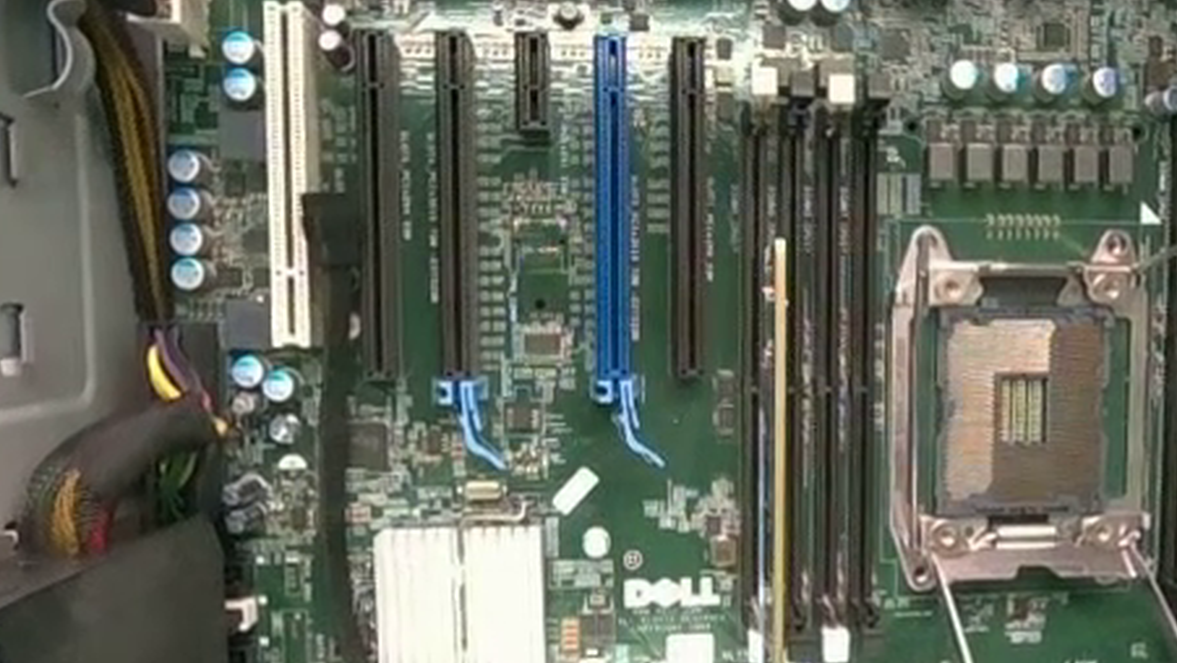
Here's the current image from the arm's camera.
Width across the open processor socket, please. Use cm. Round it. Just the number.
8
